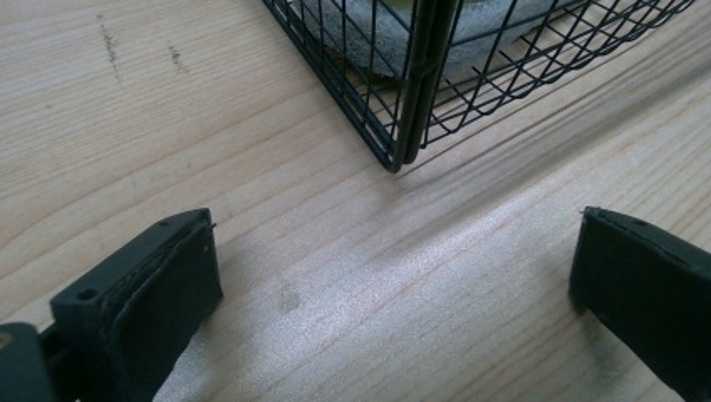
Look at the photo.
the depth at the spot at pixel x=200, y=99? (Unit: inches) About 5.1 in.
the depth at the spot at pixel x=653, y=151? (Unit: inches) About 4.6 in.
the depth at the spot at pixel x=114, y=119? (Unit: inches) About 4.9 in.
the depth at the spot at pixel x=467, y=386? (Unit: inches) About 3.4 in.
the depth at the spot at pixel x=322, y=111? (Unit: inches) About 5.0 in.
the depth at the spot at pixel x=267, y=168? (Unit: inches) About 4.5 in.
